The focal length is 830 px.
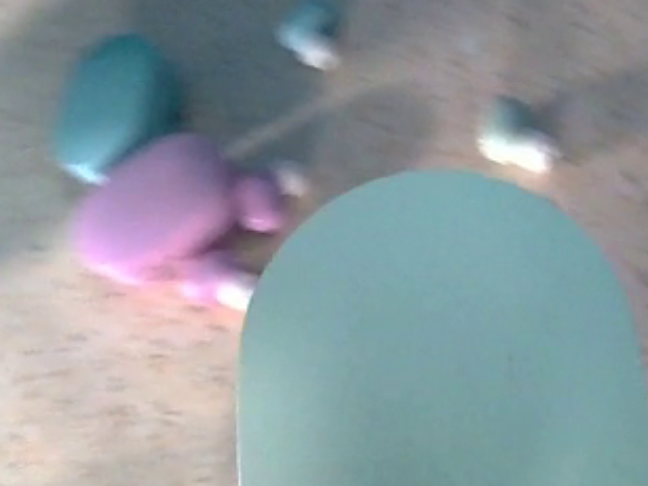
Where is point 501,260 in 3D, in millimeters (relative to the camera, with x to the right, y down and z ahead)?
(17, 2, 79)

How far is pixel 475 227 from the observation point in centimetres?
8.1

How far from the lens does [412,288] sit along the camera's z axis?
8.0 centimetres

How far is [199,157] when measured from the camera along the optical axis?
292mm

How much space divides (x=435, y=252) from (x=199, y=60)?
0.284 m

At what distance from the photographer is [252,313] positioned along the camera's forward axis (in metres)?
0.083

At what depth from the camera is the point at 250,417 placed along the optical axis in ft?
0.265

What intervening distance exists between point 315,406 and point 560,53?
0.731ft

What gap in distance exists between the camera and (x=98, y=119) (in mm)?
320

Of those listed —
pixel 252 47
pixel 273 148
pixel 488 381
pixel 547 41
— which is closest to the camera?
pixel 488 381

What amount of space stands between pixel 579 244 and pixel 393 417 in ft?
0.081

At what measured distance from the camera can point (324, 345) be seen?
0.265ft

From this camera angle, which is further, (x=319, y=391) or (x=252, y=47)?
(x=252, y=47)

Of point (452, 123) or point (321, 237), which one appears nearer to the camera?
point (321, 237)

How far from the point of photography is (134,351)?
299mm

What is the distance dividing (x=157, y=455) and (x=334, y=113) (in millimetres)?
133

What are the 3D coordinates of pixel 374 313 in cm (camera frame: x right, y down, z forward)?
(0.5, 0.7, 8.0)

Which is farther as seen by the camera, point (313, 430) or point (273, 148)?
point (273, 148)

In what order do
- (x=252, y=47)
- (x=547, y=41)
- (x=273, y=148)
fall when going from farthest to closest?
(x=252, y=47) > (x=273, y=148) > (x=547, y=41)

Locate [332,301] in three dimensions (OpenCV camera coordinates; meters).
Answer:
(0.001, 0.006, 0.081)

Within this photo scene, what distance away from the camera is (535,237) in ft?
0.261

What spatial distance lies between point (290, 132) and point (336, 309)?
23.5 cm
